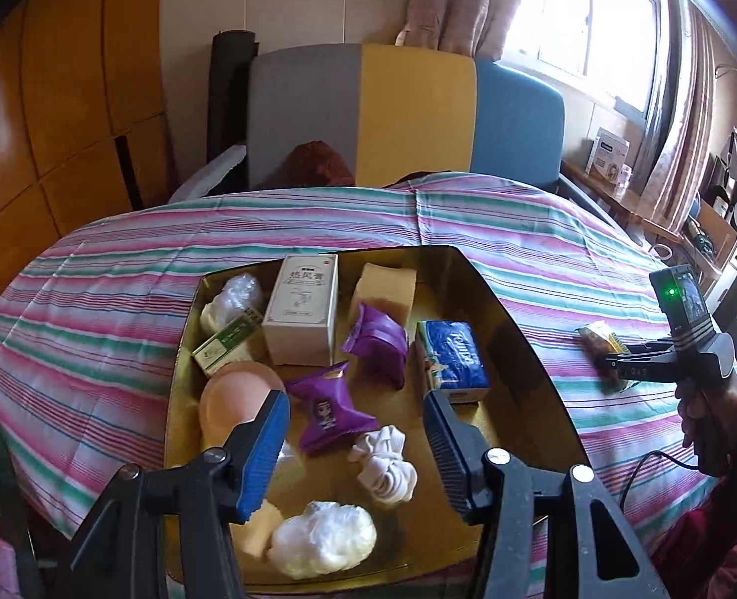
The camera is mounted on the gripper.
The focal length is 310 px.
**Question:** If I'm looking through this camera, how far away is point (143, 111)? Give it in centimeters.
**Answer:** 81 cm

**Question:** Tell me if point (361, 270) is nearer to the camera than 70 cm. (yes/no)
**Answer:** yes

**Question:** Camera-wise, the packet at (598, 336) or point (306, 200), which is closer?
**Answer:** the packet at (598, 336)

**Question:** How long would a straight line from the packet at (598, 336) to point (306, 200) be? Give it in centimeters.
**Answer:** 48 cm

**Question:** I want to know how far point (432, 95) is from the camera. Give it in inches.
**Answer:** 32 in

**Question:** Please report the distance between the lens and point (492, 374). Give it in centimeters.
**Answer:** 27 cm

